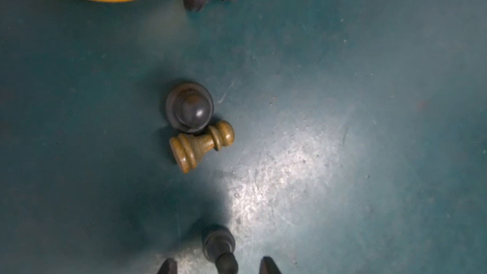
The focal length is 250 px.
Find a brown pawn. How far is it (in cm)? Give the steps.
Pixel: (189, 147)
Endpoints: (174, 157), (233, 129)
Size in pixels = sqrt((233 - 174)**2 + (157 - 129)**2) = 65 px
True size ~ 2.7 cm
Distance = focal length * true size / size in pixels = 250 * 2.7 / 65 = 10.4 cm
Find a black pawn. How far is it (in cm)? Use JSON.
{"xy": [219, 240], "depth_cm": 11.2}
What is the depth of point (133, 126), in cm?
10.7
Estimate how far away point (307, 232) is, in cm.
12.7
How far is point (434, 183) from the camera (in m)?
0.138
